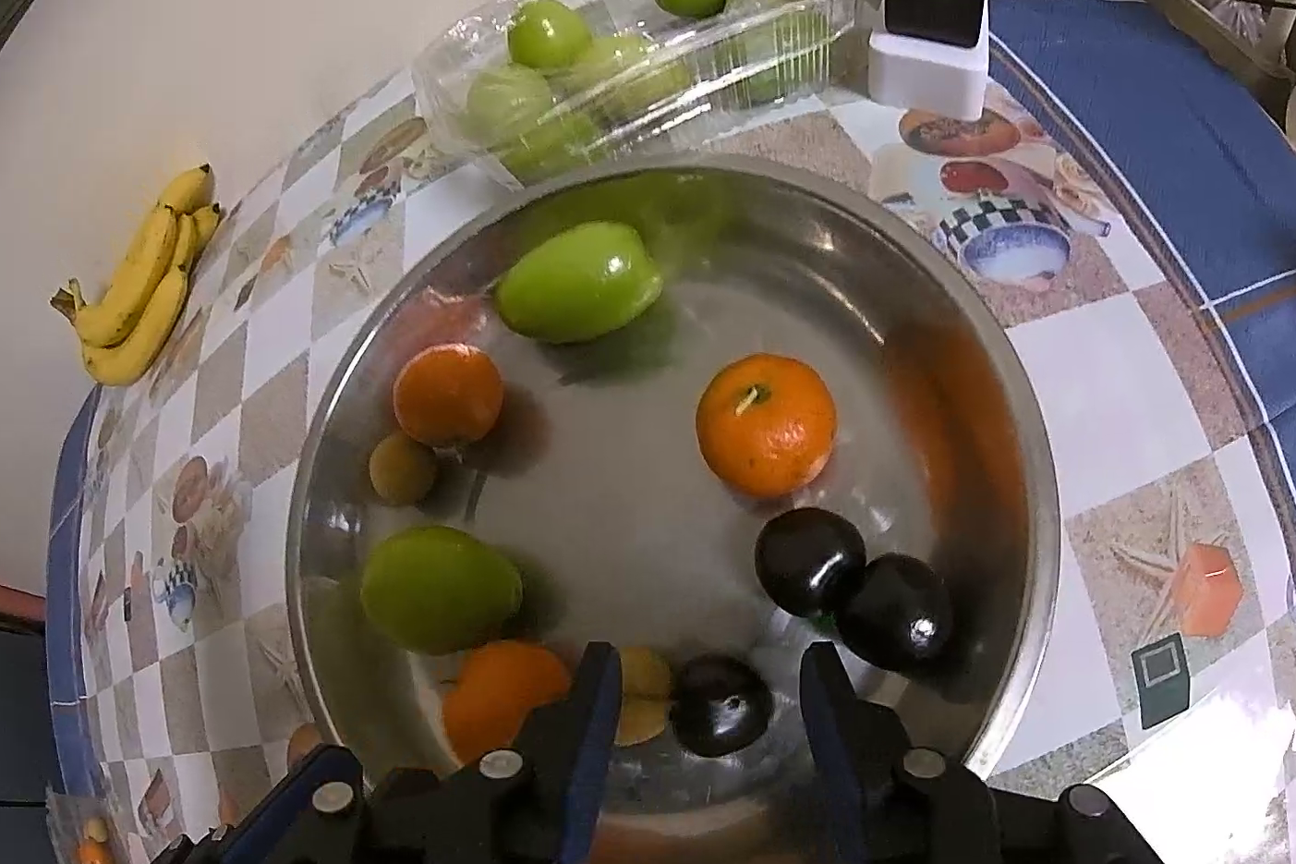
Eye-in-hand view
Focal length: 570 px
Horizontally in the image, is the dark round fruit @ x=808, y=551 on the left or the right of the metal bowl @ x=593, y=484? Right.
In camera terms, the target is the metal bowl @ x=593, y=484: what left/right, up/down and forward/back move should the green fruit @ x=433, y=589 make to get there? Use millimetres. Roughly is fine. 42 millimetres right, 30 millimetres up, 29 millimetres forward.
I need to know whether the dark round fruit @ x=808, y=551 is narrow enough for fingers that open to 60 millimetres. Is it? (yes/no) Yes.
